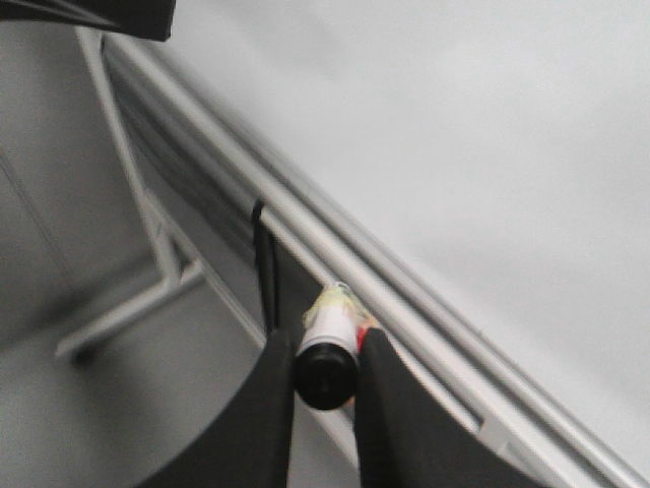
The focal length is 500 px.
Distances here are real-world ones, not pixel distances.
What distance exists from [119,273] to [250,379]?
1.32 m

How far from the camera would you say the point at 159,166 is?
0.74m

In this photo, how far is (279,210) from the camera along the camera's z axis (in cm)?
48.0

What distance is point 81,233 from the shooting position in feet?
3.72

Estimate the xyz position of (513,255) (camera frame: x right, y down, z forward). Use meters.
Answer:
(0.099, 0.012, 0.267)

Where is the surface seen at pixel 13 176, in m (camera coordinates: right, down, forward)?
(-0.585, -0.106, 0.931)

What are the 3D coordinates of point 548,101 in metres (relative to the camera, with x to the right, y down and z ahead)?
(0.091, -0.055, 0.208)

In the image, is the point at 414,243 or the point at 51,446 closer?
the point at 414,243

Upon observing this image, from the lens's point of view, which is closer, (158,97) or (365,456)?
(365,456)

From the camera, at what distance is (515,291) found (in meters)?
0.28

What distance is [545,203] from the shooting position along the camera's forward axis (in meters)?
0.23

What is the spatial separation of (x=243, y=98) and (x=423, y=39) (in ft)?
0.74

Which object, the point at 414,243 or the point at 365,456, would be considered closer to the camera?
the point at 365,456

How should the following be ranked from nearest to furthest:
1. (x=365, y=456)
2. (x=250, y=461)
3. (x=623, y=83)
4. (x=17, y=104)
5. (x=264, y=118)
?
1. (x=250, y=461)
2. (x=365, y=456)
3. (x=623, y=83)
4. (x=264, y=118)
5. (x=17, y=104)

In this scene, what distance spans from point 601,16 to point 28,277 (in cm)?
123.9

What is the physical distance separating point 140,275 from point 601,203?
1.29 metres

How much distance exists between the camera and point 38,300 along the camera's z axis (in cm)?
119.2

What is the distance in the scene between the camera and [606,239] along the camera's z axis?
21.9 cm

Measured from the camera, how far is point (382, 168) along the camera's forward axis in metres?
0.32

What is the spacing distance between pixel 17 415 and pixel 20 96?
2.455 ft

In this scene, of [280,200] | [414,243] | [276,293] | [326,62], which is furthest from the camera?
[276,293]

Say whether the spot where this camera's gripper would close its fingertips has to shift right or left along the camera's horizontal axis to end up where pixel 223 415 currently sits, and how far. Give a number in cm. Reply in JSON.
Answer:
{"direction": "left", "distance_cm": 1.7}

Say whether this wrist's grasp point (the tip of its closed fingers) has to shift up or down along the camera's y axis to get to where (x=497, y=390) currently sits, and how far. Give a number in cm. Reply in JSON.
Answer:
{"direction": "down", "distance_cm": 8.0}

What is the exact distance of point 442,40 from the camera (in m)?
0.24

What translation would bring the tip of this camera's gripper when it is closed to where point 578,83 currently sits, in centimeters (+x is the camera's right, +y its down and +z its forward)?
(9.6, -9.0, 7.8)

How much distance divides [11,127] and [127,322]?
1.966 ft

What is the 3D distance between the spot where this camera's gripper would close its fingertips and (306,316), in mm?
17
